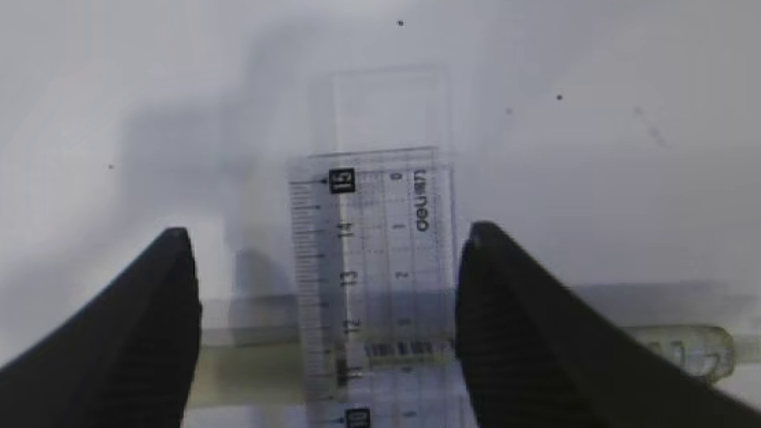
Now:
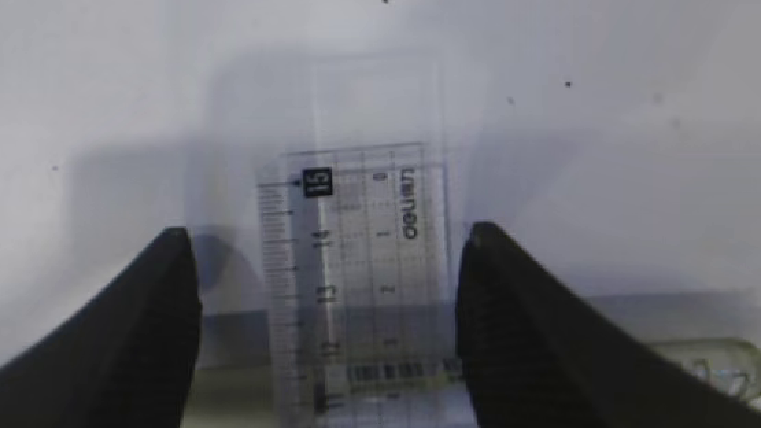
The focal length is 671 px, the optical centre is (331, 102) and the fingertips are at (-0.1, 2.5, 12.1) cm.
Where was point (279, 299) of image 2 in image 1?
[307, 283]
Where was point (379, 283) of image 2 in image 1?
[394, 269]
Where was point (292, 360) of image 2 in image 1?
[318, 336]
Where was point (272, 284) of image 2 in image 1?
[301, 269]
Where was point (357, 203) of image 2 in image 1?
[376, 199]
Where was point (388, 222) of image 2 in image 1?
[403, 216]
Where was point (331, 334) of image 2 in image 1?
[352, 313]
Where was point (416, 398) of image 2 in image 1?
[426, 372]
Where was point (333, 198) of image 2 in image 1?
[356, 195]
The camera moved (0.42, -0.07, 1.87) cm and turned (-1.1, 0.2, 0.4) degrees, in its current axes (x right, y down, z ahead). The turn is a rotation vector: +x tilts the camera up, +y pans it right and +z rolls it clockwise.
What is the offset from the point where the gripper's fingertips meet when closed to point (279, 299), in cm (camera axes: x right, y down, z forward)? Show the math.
Same point in image 1: (307, 283)
Lens distortion: small
Corrected for the turn = (307, 283) rotated by (1.1, -0.2, -0.4) degrees = (306, 269)
Shift in y = 269 - 299 = -30 px
Pixels from centre = 269 - 102 = 167 px
Depth = (focal length × move down - pixels from centre × move ahead) / shift = (671 × (-0.07) - 167 × 1.87) / (-30) = (-46.97 - 312.29) / (-30) = -359.26 / (-30) = 12.0 cm
Right of the camera = (x - centre x) × depth / focal length = (279 - 331) × 12.0 / 671 = -0.9 cm
Down from the camera = (y - centre y) × depth / focal length = (299 - 102) × 12.0 / 671 = 3.5 cm
Offset = (right, down, depth) - fingertips = (-0.9, 3.5, 12.0) - (-0.1, 2.5, 12.1) = (-0.8, 1.0, -0.1) cm
Between the fingers? yes
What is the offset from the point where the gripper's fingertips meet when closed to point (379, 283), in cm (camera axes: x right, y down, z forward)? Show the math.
Same point in image 1: (394, 269)
Lens distortion: small
Corrected for the turn = (394, 269) rotated by (1.1, -0.2, -0.4) degrees = (392, 255)
Shift in y = 255 - 283 = -28 px
Pixels from centre = 255 - 102 = 153 px
Depth = (focal length × move down - pixels from centre × move ahead) / shift = (671 × (-0.07) - 153 × 1.87) / (-28) = (-46.97 - 286.11) / (-28) = -333.08 / (-28) = 11.9 cm
Right of the camera = (x - centre x) × depth / focal length = (379 - 331) × 11.9 / 671 = 0.9 cm
Down from the camera = (y - centre y) × depth / focal length = (283 - 102) × 11.9 / 671 = 3.2 cm
Offset = (right, down, depth) - fingertips = (0.9, 3.2, 11.9) - (-0.1, 2.5, 12.1) = (1.0, 0.7, -0.2) cm
Between the fingers? yes
